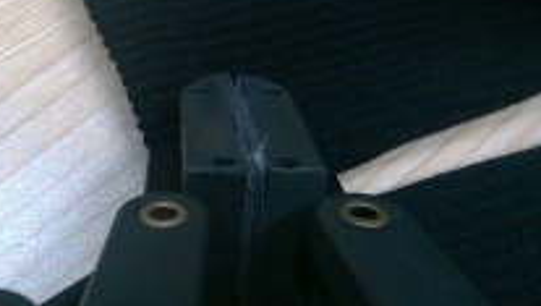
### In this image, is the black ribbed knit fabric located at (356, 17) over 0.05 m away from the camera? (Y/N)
Y

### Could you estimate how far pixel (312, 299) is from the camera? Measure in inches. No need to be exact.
3 in

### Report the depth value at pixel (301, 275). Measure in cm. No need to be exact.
8 cm

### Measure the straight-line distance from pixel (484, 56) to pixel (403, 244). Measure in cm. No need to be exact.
6 cm

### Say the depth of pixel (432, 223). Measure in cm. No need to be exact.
10 cm

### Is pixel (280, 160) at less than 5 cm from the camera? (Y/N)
N

